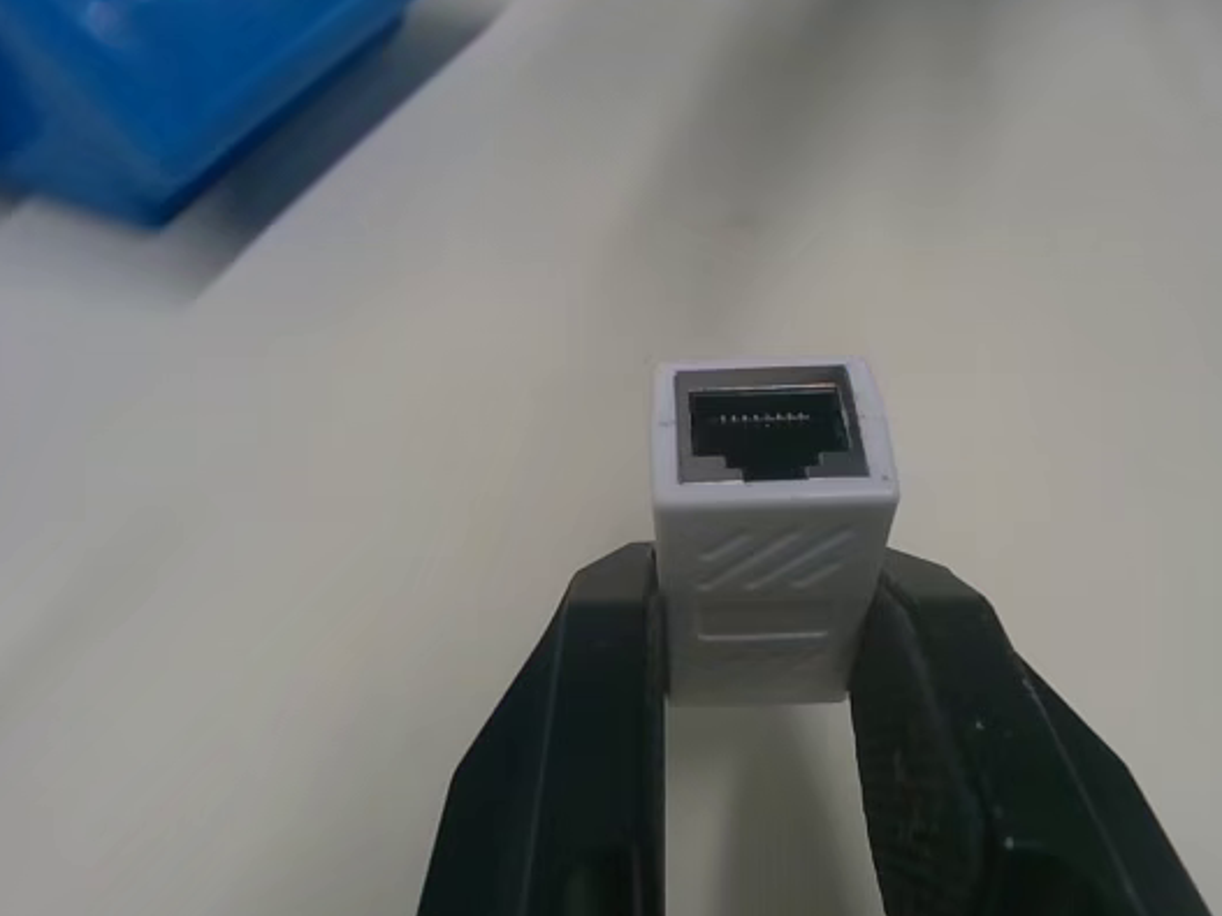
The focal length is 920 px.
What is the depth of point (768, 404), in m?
0.08
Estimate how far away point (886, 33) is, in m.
0.25
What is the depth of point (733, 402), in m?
0.08
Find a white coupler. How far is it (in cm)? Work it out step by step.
Location: (768, 522)
Opposite edges: (655, 536), (889, 529)
Size in pixels = √((889 - 655)² + (536 - 529)²) = 234 px
Physical size ≈ 2.0 cm
Depth = focal length · physical size / size in pixels = 920 · 2.0 / 234 = 7.9 cm
